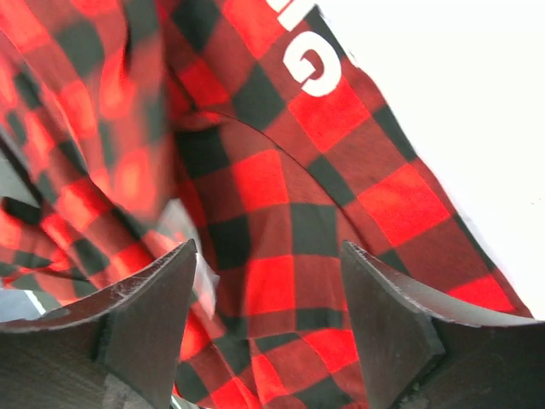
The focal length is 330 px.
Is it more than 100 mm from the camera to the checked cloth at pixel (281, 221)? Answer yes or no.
Yes.
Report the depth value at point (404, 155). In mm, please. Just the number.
195
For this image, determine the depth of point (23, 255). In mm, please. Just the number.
349
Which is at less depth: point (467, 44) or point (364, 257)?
point (364, 257)
